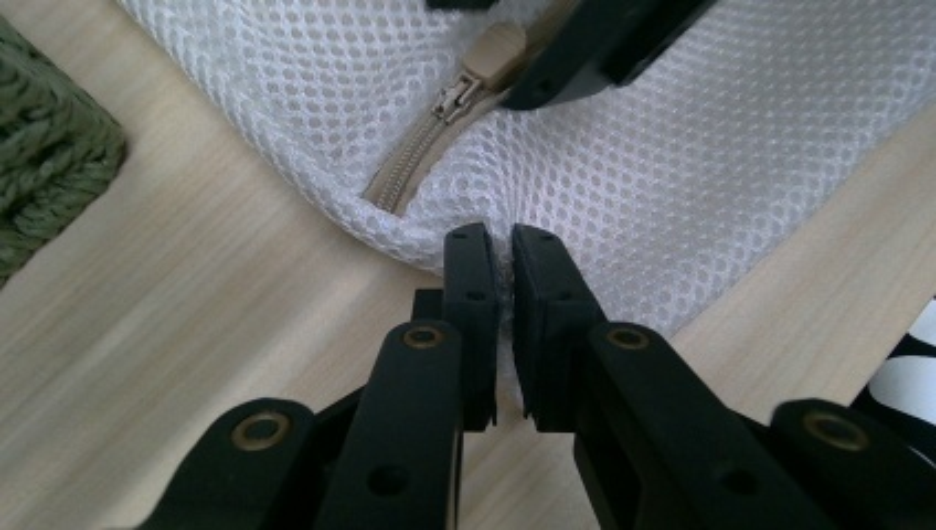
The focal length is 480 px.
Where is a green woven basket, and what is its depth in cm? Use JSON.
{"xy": [60, 133], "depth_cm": 9.7}
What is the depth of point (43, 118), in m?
0.092
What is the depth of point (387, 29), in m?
0.118
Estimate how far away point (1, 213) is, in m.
0.103
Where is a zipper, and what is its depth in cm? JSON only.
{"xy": [497, 56], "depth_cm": 10.2}
